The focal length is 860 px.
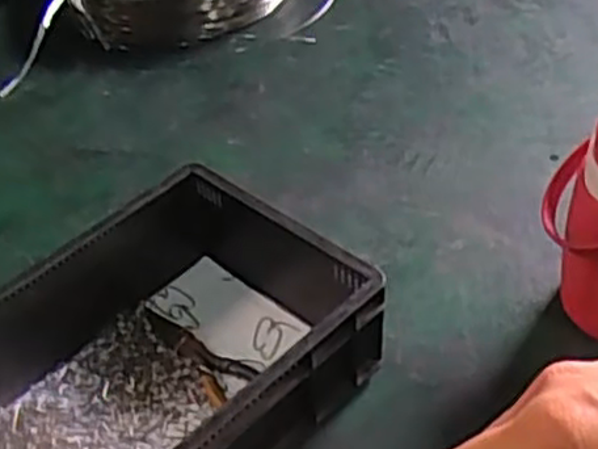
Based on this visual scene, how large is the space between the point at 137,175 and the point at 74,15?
326 millimetres

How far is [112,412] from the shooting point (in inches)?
29.45

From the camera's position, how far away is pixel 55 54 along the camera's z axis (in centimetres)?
118.4

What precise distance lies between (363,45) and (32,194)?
49.1 cm

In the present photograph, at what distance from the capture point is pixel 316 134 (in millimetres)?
1029

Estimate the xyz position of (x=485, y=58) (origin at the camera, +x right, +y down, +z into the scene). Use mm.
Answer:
(239, -213, 1114)

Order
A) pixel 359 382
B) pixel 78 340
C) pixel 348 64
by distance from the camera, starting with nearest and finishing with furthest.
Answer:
1. pixel 359 382
2. pixel 78 340
3. pixel 348 64

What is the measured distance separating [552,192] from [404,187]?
224 millimetres

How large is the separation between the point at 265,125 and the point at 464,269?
0.33m

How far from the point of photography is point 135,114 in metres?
1.09

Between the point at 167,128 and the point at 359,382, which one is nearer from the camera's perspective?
the point at 359,382

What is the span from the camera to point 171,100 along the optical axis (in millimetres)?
1105

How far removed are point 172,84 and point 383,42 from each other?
0.29 m

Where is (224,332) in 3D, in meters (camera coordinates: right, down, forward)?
(-0.070, 0.102, 0.806)

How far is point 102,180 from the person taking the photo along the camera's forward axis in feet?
3.29

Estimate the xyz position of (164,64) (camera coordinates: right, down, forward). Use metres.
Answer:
(-0.183, -0.216, 1.156)

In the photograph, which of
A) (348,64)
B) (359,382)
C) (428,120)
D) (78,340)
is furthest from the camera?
(348,64)

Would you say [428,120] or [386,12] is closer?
[428,120]

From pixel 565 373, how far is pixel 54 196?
31.68 inches

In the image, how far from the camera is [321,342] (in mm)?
660

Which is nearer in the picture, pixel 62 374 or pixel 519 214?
pixel 62 374

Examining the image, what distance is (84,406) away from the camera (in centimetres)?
75.4

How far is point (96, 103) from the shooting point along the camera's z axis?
112.4 centimetres
